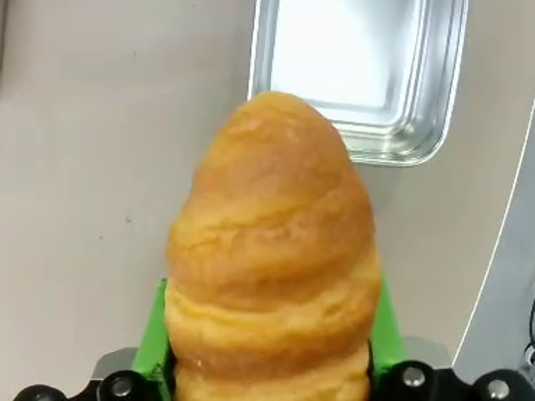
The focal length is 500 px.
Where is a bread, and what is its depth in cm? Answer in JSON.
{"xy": [275, 281], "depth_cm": 9.7}
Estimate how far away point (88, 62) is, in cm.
32.6
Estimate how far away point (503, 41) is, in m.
0.333
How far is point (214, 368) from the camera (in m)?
0.103
